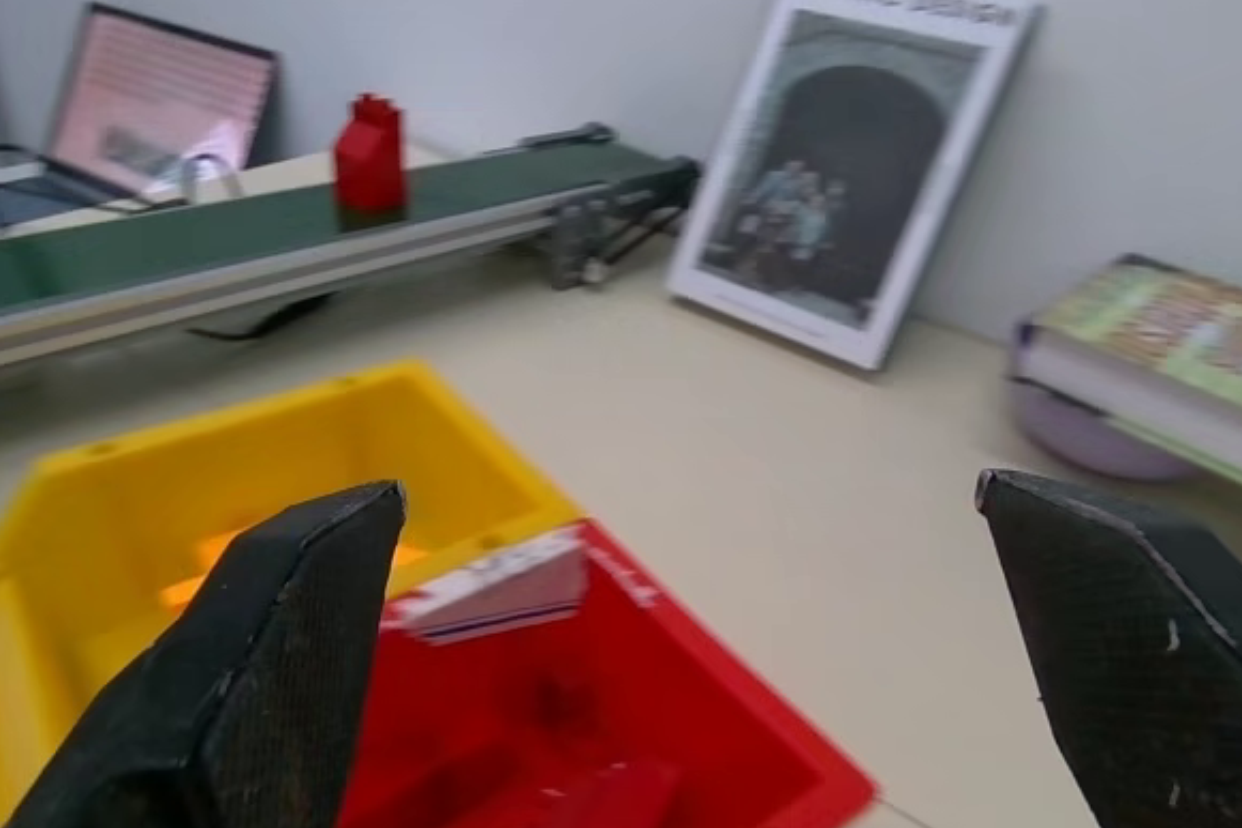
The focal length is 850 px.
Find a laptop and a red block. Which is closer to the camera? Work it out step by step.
Laptop: pixel (157, 95), depth ≈ 109.3 cm
Red block: pixel (370, 176), depth ≈ 50.7 cm
Compare the depths: 50.7 < 109.3
Closer: red block
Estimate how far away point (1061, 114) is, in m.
0.54
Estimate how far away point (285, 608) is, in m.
0.07
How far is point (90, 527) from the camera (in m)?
0.28
